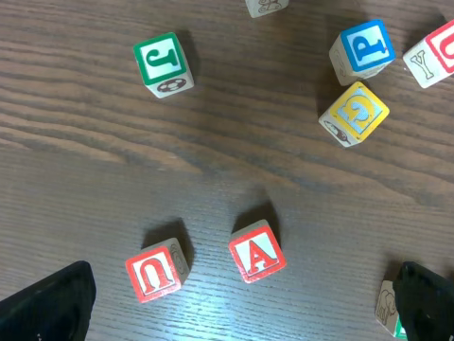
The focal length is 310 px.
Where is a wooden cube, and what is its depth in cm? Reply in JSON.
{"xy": [158, 268], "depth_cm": 20.0}
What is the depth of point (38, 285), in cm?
7.6
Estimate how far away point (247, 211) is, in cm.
23.0
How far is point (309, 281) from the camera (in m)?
0.228
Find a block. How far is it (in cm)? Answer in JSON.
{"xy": [450, 47], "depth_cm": 20.1}
